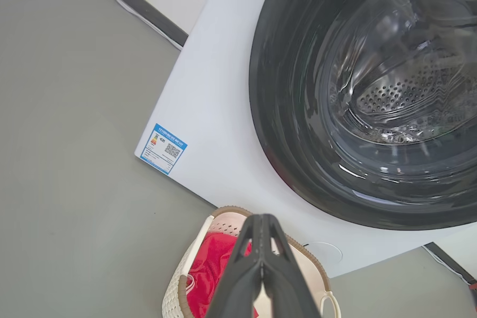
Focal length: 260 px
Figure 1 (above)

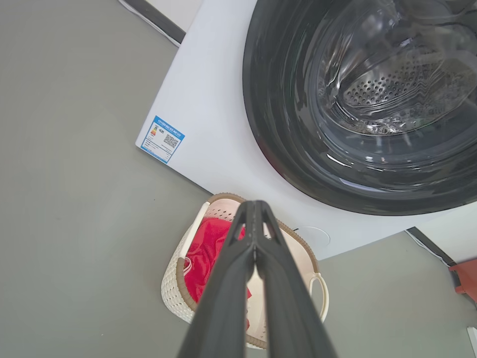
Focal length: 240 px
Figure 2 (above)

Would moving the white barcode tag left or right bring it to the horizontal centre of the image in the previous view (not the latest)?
right
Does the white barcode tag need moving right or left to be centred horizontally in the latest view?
right
